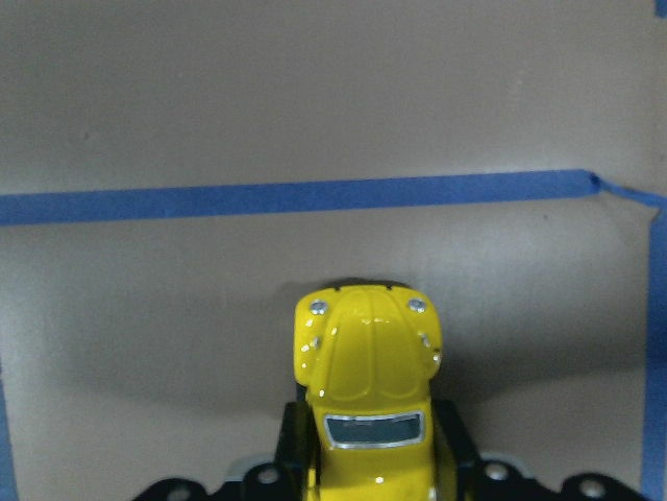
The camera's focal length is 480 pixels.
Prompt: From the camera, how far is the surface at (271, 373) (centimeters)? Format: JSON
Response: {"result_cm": 17.4}

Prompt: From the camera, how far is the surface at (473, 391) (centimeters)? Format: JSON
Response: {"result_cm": 18.1}

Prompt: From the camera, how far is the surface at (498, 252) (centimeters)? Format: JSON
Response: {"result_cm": 17.6}

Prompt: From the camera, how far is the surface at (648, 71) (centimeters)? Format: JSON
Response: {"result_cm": 17.3}

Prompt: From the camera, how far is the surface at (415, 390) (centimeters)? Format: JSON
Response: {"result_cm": 14.1}

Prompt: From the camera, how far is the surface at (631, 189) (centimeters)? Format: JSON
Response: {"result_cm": 17.8}

